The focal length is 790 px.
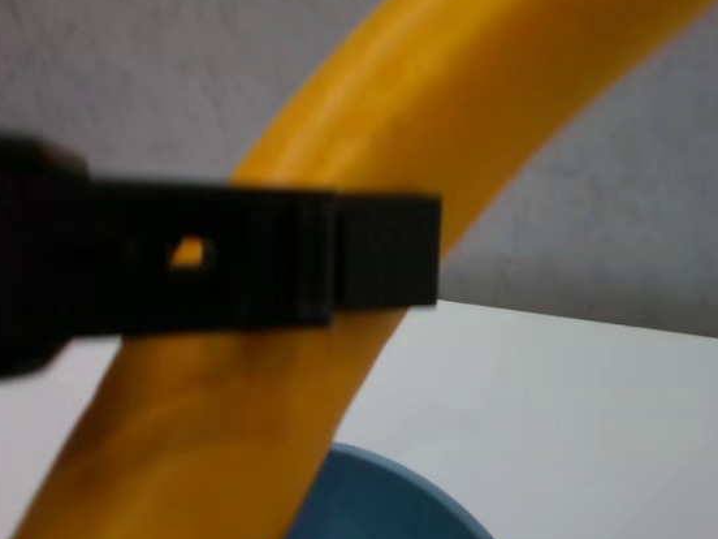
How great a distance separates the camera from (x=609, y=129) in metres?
0.528

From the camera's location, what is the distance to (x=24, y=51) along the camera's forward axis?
77.0cm

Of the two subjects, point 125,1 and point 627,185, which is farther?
point 125,1

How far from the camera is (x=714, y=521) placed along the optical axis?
0.391m

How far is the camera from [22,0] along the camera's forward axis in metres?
0.736

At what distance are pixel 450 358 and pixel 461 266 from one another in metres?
0.110

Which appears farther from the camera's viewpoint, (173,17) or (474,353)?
(173,17)

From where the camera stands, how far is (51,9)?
2.380 ft

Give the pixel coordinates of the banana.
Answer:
(358,116)

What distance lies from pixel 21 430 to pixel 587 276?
420mm

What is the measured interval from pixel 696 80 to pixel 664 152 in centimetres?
5.0

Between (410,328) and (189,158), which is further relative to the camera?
(189,158)

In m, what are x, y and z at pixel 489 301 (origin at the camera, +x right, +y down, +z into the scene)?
(0.107, 0.026, 0.644)

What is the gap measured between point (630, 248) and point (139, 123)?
1.490 ft

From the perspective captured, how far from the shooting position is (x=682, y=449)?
440mm

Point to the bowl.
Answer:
(397,531)

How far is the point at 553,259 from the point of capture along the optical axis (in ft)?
1.953

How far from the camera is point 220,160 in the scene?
71.7 cm

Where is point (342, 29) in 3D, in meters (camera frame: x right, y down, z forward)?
(-0.012, -0.179, 0.593)
